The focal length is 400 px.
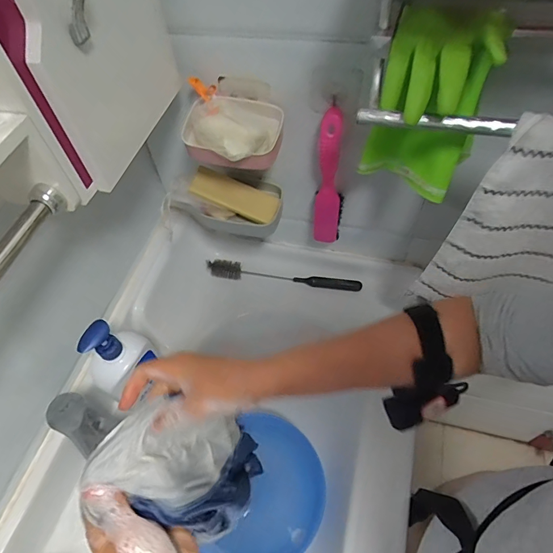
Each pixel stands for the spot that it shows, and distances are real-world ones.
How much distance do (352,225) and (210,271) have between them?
10.81 inches

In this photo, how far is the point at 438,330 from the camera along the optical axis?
36.4 cm

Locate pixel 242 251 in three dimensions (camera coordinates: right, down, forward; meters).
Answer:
(-0.066, -0.047, 0.772)

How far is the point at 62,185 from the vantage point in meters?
0.37

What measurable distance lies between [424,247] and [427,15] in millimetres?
387

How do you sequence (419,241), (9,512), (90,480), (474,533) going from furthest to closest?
(419,241)
(9,512)
(474,533)
(90,480)

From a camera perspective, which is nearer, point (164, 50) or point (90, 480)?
point (90, 480)

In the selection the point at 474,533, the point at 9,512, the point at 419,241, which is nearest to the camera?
the point at 474,533

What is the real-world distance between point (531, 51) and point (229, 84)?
342mm

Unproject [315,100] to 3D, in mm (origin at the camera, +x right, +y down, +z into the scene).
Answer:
(51, -227, 529)

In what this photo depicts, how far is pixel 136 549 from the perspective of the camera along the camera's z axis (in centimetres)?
28.6

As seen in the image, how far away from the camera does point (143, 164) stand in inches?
27.14

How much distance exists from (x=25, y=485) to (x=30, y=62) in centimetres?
49.5

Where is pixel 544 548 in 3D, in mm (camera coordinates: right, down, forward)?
(172, 174, 255)

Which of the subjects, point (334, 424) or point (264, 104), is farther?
point (334, 424)

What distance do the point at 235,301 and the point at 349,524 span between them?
0.40m

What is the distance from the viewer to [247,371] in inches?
13.40

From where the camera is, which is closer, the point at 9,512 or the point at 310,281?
the point at 9,512

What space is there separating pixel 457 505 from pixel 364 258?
16.98 inches

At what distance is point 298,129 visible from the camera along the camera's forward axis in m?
0.56

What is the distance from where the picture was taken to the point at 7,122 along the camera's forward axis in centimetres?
31.5

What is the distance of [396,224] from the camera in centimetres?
67.6

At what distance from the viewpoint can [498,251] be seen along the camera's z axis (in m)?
0.48
